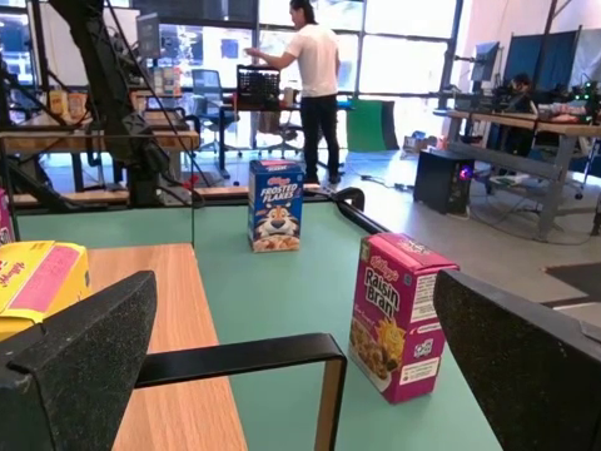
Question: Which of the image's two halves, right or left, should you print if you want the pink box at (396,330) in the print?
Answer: right

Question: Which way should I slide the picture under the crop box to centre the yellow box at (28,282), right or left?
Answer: right

